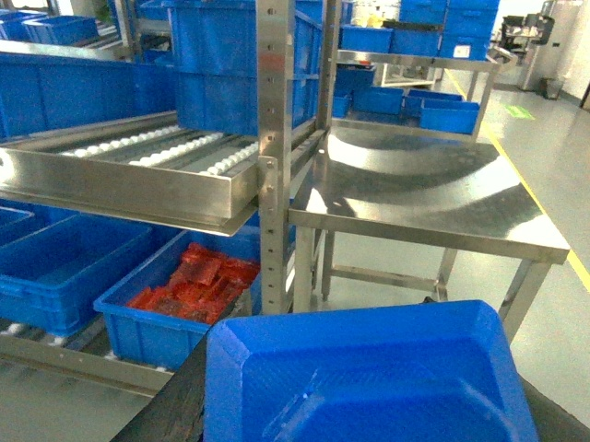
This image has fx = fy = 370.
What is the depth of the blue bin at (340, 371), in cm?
6.8
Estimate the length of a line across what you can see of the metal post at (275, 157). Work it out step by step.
Physical size ≈ 6.0 cm
Opposite edges: (259, 157), (290, 157)
Size in pixels = 290 - 259 = 31 px
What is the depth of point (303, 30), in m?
1.05
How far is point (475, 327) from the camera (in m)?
0.07
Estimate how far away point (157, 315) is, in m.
0.87
